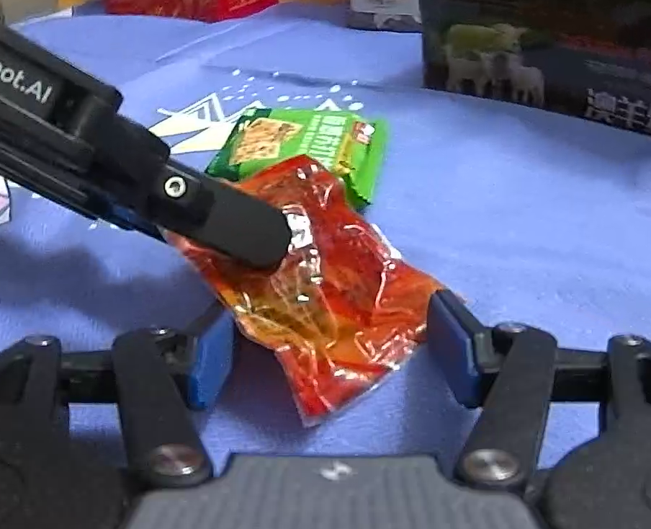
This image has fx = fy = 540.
[request] Compare the depth of the red packet seen at [325, 286] and point [563, 45]; which is closer to the camera? Answer in a sentence.
[reply] Between the red packet seen at [325, 286] and point [563, 45], the one more in the foreground is the red packet seen at [325, 286].
[request] Compare the depth of point [243, 92] and the dark box seen at [599, 55]; which is closer to the camera? Answer in a sentence.
[reply] Between point [243, 92] and the dark box seen at [599, 55], the one more in the foreground is the dark box seen at [599, 55].
[request] Compare the depth of point [332, 393] and point [24, 81]; which is closer to the camera? Answer in a sentence.
[reply] Between point [332, 393] and point [24, 81], the one more in the foreground is point [24, 81].
[request] Compare the depth of point [487, 50] and the table seen at [635, 293]; which is closer to the camera? Answer in a sentence.
[reply] Between point [487, 50] and the table seen at [635, 293], the one more in the foreground is the table seen at [635, 293].
